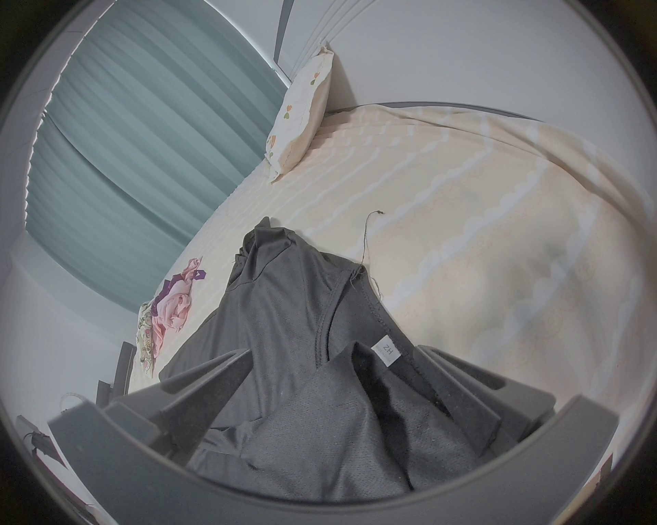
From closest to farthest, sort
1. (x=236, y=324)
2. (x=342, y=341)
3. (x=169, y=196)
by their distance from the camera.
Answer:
1. (x=342, y=341)
2. (x=236, y=324)
3. (x=169, y=196)

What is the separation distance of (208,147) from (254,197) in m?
1.071

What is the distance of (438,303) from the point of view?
0.388ft

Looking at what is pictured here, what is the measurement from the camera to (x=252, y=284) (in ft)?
0.857

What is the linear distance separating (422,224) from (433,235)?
19mm

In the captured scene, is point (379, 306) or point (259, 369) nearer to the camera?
point (379, 306)

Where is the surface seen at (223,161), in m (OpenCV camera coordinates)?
(-0.833, -0.811, 1.171)

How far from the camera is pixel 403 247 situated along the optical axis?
16.2 cm

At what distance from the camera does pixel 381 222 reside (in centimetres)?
19.4

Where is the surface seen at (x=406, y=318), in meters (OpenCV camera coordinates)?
(0.061, 0.044, 0.129)

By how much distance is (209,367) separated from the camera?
6.0 centimetres

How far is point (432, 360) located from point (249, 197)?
0.700m

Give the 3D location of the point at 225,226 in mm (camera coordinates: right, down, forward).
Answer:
(-391, -139, 615)

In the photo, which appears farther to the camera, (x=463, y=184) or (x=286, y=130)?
(x=286, y=130)

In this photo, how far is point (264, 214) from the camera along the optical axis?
0.409 m

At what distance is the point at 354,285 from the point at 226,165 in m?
1.561

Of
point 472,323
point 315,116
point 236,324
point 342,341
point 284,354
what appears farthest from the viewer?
point 315,116

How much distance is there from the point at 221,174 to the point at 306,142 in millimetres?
1162

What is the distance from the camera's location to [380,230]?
189mm

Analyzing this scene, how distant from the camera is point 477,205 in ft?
0.444

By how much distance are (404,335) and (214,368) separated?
12.3 centimetres

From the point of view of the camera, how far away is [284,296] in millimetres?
208

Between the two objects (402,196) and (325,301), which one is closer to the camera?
(325,301)
